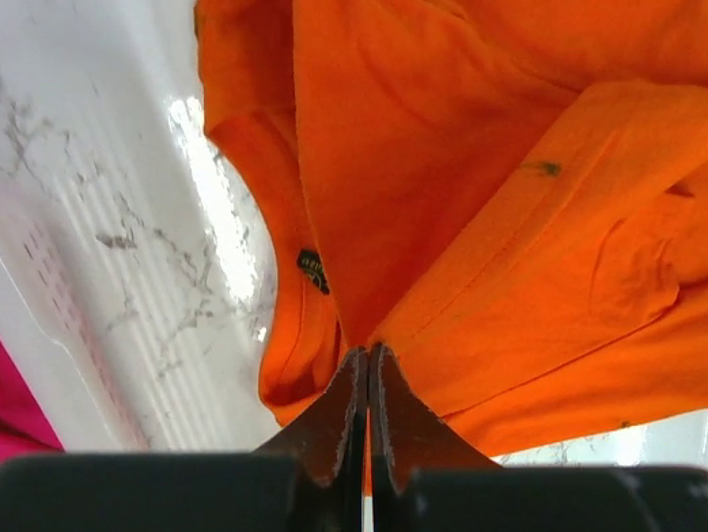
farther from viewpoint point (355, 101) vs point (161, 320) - Point (161, 320).
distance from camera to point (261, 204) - 9.2 inches.
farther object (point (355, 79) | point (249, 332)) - Point (249, 332).
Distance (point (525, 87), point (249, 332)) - 6.6 inches.
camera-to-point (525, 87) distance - 8.8 inches.
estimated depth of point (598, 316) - 10.8 inches.
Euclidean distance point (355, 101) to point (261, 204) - 2.3 inches.
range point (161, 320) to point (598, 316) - 8.7 inches.
